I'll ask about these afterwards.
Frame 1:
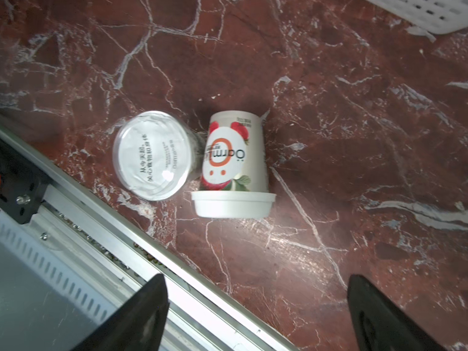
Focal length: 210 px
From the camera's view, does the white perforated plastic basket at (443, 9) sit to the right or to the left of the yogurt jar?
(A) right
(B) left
A
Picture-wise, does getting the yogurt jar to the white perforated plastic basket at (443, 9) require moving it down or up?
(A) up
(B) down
A
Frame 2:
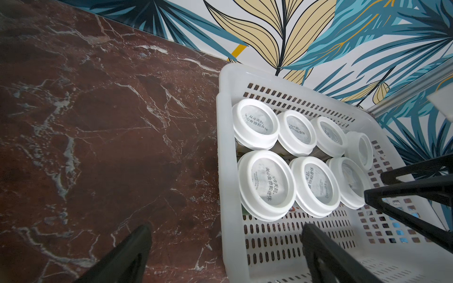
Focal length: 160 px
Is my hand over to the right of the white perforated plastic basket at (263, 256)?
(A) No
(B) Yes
A
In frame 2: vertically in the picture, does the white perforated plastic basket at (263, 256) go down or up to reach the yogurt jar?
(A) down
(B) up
B
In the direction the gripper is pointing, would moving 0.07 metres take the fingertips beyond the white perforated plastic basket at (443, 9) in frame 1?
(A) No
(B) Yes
A
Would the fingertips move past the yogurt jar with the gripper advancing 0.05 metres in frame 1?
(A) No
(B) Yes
A
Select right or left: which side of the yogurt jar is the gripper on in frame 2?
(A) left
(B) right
A
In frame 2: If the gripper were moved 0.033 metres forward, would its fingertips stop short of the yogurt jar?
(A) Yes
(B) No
A
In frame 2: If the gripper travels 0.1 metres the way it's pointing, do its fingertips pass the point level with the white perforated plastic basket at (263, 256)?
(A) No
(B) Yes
B
